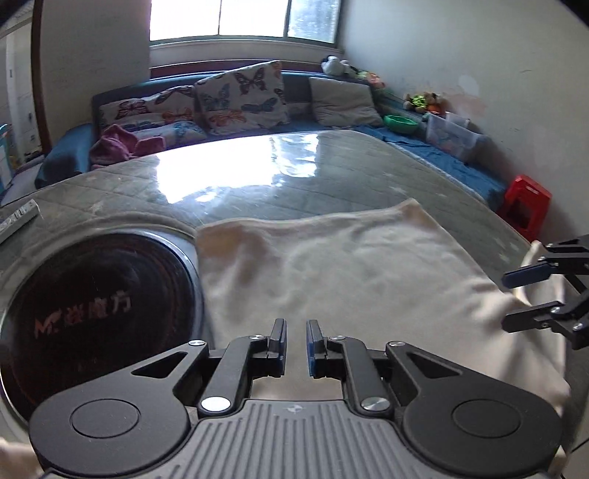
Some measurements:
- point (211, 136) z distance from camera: 1419 mm
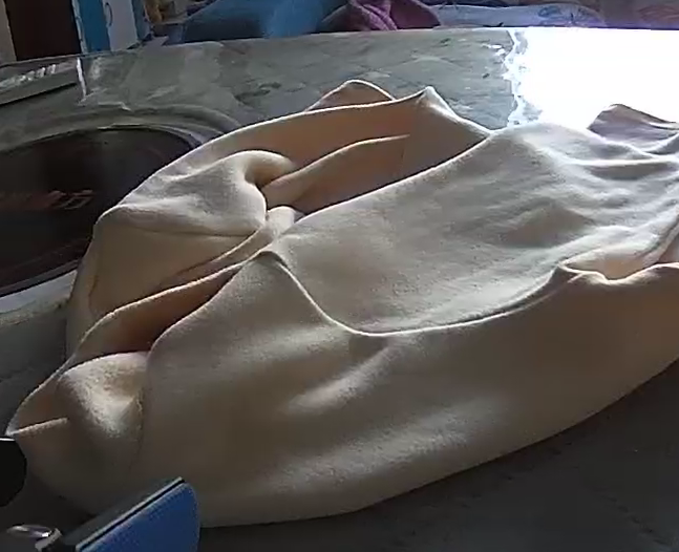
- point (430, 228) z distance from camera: 291 mm
